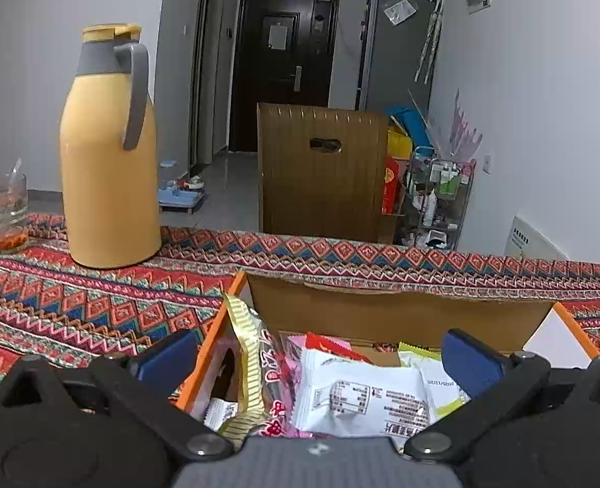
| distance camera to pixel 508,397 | 3 in |
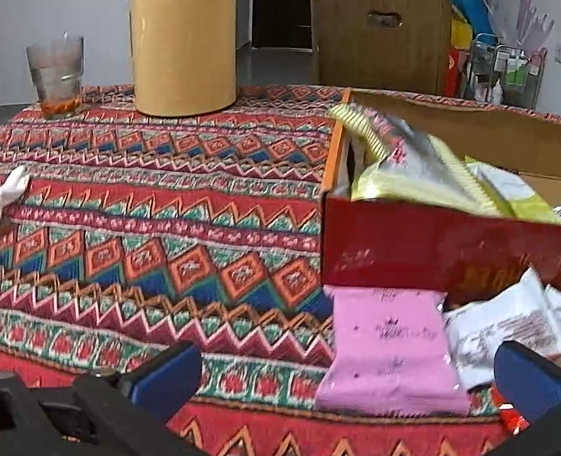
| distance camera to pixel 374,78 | 44 in |
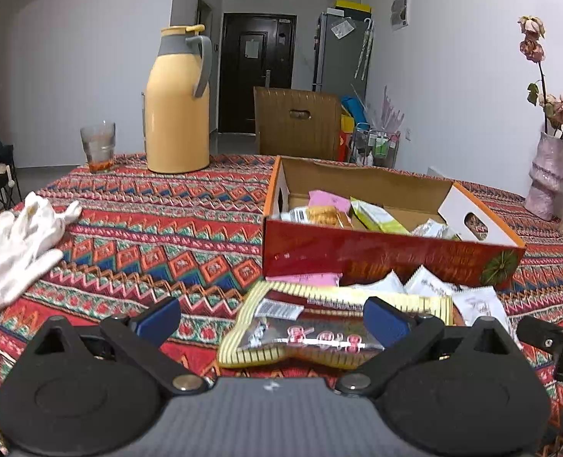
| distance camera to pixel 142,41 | 80 in |
